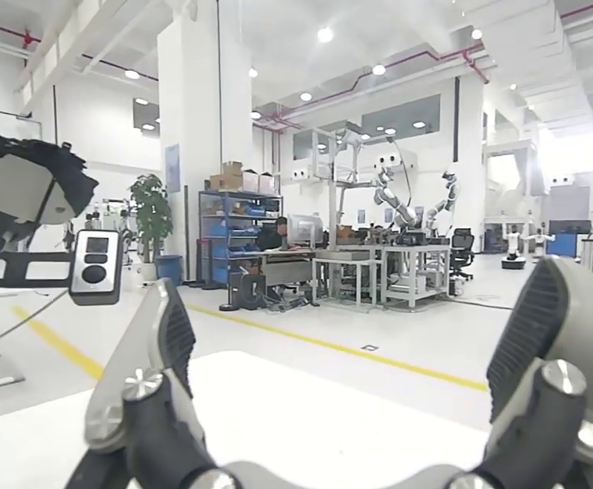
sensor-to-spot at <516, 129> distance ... 658 centimeters
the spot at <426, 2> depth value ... 493 centimeters
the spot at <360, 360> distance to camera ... 259 centimeters
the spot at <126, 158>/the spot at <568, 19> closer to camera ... The spot at <568, 19>
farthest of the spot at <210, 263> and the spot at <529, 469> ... The spot at <210, 263>
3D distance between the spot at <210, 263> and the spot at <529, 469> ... 494 centimeters
